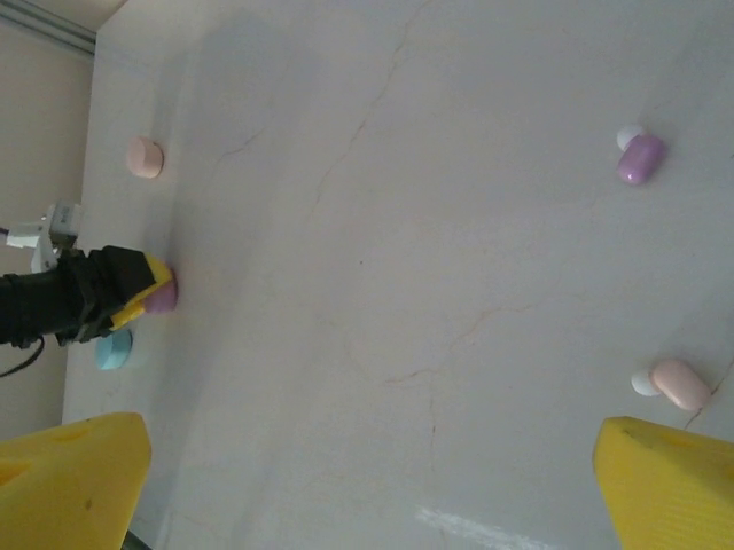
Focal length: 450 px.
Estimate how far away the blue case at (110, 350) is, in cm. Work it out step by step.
Real size ≈ 4.6 cm
Edge pixels: (95, 350), (131, 350)
Size in pixels = 131 - 95 = 36 px
Depth = focal length * real size / size in pixels = 450 * 4.6 / 36 = 57.5 cm
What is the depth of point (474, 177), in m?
0.264
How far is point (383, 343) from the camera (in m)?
0.297
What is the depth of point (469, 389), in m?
0.255
